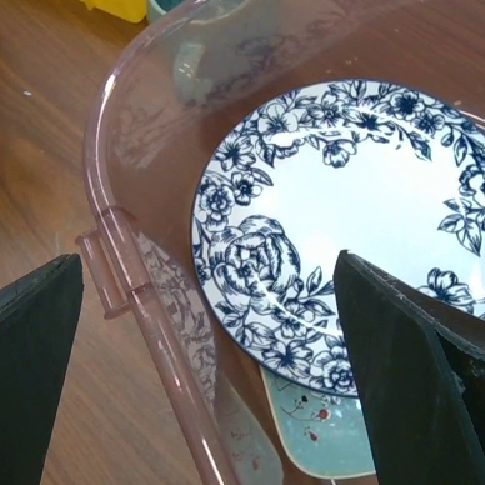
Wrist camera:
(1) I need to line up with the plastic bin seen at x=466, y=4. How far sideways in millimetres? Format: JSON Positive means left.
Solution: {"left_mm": -162}
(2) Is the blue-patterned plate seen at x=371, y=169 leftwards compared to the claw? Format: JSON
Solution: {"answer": false}
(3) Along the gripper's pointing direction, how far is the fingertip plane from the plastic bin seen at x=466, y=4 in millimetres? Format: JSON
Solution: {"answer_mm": 211}
